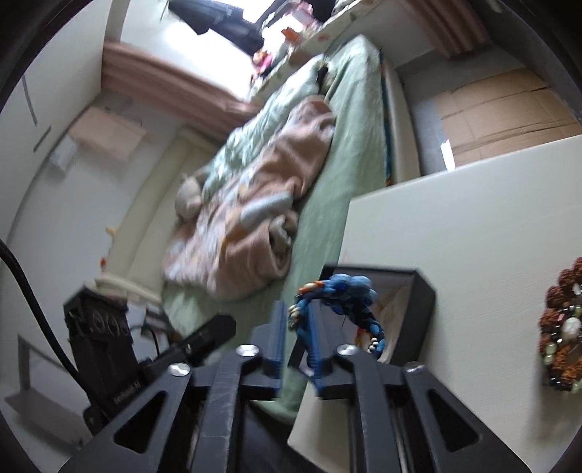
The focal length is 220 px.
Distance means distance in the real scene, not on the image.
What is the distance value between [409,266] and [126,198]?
7.909 ft

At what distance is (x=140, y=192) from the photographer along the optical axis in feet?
5.929

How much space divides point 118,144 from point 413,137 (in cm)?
241.1

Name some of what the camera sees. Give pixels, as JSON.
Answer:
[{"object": "chunky blue bead bracelet", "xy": [349, 302]}, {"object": "brown rough-seeded bead bracelet", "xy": [562, 338]}]

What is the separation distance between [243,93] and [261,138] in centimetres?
137.4

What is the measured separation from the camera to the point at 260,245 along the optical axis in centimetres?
36.9

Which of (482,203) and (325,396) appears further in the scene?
(482,203)

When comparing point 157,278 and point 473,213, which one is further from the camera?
point 157,278

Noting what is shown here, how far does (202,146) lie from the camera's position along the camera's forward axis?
216.1 centimetres

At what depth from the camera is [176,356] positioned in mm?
115

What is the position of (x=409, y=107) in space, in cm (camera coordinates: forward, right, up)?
(94.6, 64.7, 80.2)

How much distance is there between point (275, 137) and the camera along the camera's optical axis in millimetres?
518

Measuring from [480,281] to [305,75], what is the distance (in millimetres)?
889

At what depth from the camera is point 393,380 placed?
64 millimetres

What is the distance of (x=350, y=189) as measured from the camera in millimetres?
358

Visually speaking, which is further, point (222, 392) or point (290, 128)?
point (290, 128)

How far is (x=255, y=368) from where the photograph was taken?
0.075 m

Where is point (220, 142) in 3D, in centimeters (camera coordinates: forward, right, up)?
(216.6, -80.4, 118.2)
